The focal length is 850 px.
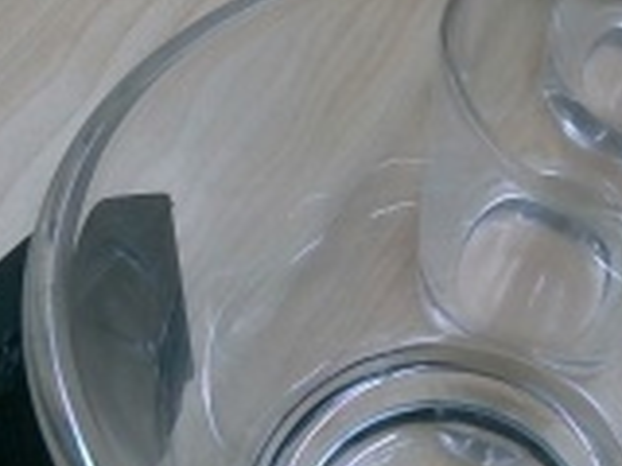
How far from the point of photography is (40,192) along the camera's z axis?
241mm

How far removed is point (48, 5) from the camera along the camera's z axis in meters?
0.283

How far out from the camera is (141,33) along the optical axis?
0.908 feet

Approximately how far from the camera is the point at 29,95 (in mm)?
262
